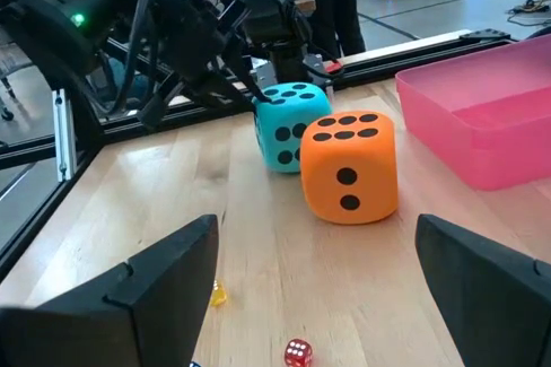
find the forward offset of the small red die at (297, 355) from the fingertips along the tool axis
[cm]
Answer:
7.3 cm.
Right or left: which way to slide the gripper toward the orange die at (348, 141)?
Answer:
Right.
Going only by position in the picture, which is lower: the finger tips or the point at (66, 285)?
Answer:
The point at (66, 285).
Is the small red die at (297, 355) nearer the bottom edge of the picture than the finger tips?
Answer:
Yes.
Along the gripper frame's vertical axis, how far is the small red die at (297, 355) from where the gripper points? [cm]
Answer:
Down by 13.0 cm.
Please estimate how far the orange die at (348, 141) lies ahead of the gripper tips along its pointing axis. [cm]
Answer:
19.2 cm.
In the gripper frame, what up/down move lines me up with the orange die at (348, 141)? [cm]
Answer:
Down by 3.0 cm.
